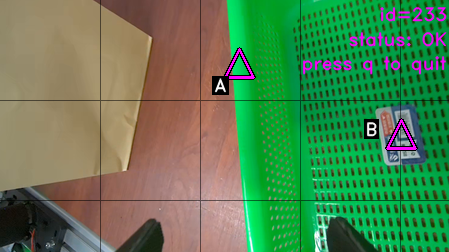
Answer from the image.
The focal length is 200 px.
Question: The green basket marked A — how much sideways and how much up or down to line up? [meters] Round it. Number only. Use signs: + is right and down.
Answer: (-0.01, -0.05)

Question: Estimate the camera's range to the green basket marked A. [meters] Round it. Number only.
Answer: 0.17

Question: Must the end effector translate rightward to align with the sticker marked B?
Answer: Yes

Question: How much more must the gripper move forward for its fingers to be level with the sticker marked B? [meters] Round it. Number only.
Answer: 0.11

